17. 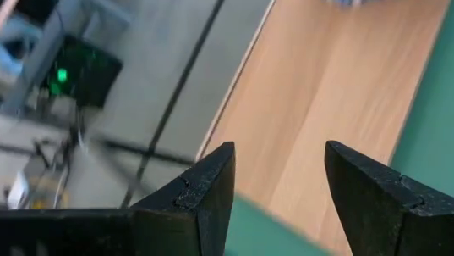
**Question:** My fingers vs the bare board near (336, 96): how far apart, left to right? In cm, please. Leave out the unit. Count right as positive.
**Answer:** +7.1

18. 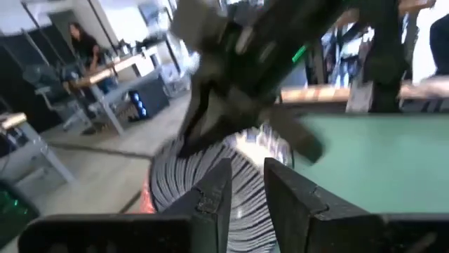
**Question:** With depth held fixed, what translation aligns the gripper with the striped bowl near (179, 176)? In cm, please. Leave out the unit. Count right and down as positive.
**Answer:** [-5.7, +6.6]

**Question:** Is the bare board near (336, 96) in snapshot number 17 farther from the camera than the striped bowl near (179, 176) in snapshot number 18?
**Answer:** yes

